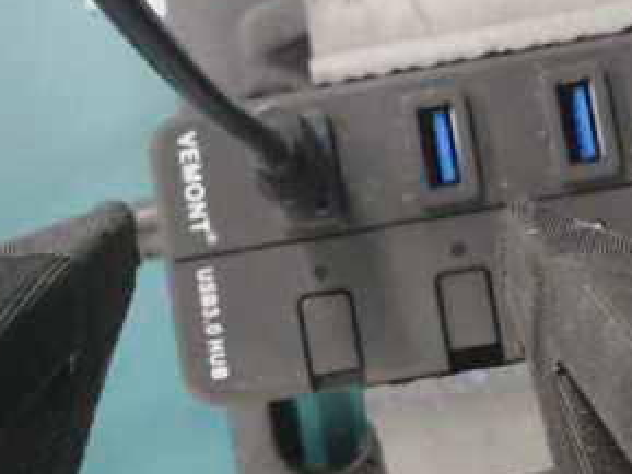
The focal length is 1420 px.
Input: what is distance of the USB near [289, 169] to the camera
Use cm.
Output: Close to 19.1 cm.
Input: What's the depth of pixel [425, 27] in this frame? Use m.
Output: About 0.214 m from the camera.
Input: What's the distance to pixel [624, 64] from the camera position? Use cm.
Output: 20.8 cm from the camera.
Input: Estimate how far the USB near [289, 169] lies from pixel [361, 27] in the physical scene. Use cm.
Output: Straight line: 3.6 cm.
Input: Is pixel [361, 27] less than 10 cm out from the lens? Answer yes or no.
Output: no
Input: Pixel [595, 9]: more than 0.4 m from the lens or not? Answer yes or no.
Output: no
